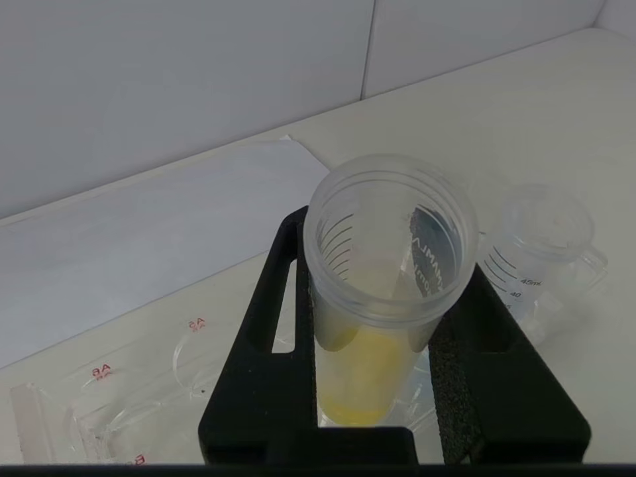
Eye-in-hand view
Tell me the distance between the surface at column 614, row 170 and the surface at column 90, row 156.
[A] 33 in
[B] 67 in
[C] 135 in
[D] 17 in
D
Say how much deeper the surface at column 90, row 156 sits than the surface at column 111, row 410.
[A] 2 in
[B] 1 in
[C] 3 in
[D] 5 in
C
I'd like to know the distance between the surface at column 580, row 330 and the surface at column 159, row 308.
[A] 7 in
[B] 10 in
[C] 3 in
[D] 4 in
B
